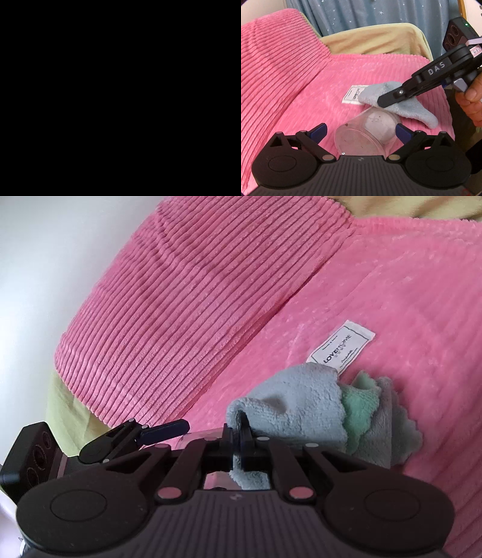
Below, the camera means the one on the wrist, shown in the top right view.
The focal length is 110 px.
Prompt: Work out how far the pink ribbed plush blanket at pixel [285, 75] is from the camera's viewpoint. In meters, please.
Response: 0.351 m

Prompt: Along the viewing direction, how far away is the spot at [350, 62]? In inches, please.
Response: 20.2 in

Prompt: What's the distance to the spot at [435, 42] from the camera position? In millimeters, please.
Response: 534 mm

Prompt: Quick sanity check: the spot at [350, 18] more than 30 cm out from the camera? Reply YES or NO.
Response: YES

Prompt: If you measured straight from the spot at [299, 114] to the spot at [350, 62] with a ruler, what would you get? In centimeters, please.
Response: 33.6 cm

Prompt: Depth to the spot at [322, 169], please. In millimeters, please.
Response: 48 mm

